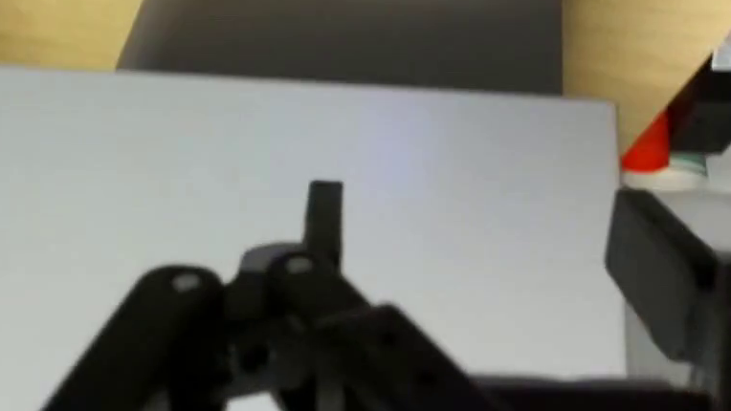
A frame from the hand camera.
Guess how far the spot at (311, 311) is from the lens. 10.9 cm
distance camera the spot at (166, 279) 11.3 cm
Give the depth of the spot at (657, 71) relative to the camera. 90.4 cm
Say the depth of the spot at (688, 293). 13.2 cm
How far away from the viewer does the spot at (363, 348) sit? 9.4 cm
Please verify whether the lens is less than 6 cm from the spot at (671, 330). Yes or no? No
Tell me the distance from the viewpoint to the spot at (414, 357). 9.3 cm
